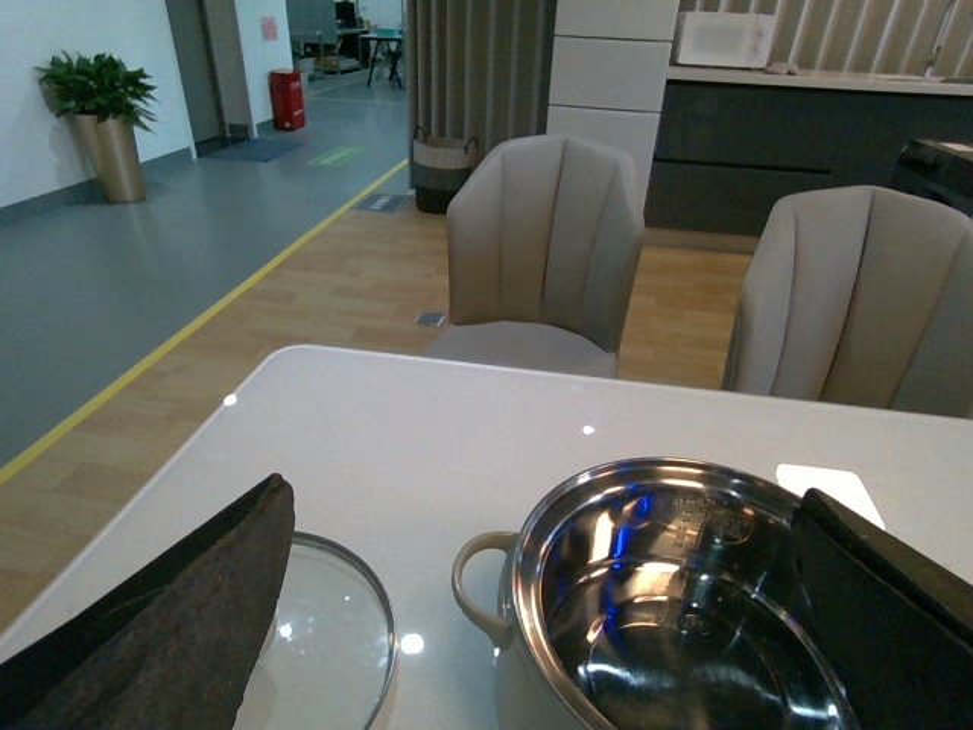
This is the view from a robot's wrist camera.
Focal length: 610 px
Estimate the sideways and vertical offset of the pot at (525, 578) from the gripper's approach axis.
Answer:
Go 1.5 centimetres right and 21.8 centimetres down.
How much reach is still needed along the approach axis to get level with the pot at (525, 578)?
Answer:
17.5 centimetres ahead.
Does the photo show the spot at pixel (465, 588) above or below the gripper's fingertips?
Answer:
The spot at pixel (465, 588) appears below the gripper's fingertips in the photo.
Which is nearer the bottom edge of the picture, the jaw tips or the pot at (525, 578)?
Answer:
The pot at (525, 578) is closer to the bottom edge than the jaw tips.
